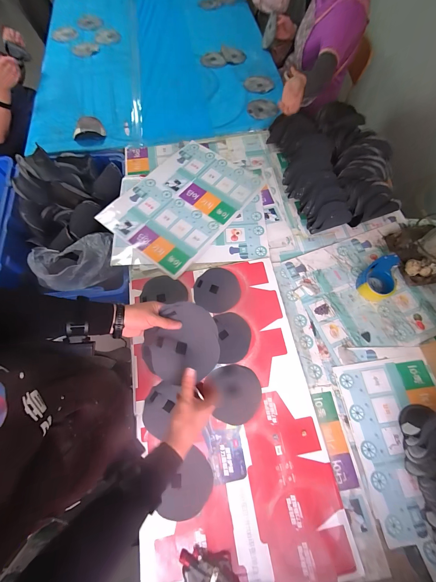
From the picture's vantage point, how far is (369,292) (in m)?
0.780

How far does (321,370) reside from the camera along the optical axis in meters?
0.697

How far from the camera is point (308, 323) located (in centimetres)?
74.5

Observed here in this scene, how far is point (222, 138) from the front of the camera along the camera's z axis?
1080 mm

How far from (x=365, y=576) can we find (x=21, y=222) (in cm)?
147.8

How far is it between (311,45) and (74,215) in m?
1.459

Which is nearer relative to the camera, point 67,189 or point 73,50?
point 67,189

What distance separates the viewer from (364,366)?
69.8cm

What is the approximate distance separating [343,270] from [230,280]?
39.2cm

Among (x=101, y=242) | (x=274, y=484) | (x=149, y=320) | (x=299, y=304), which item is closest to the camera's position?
(x=149, y=320)

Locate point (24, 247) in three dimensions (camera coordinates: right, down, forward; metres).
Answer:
(-0.756, -0.170, 0.946)

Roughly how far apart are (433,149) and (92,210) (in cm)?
217.2

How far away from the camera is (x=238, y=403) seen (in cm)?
65.3

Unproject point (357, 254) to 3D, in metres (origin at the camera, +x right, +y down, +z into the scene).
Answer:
(0.495, -0.128, 0.856)

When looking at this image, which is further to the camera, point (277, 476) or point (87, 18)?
point (87, 18)

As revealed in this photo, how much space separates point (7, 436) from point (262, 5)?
2471mm

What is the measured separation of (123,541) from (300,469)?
43.0 cm

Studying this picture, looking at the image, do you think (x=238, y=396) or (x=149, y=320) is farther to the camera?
(x=238, y=396)

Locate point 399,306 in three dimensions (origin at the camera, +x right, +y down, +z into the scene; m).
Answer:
(0.587, 0.049, 0.782)

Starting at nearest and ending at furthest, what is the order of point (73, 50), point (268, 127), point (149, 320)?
point (149, 320) → point (268, 127) → point (73, 50)

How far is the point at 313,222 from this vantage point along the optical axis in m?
0.833

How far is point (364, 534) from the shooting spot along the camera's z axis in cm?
56.0

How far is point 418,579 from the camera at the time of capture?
535 mm
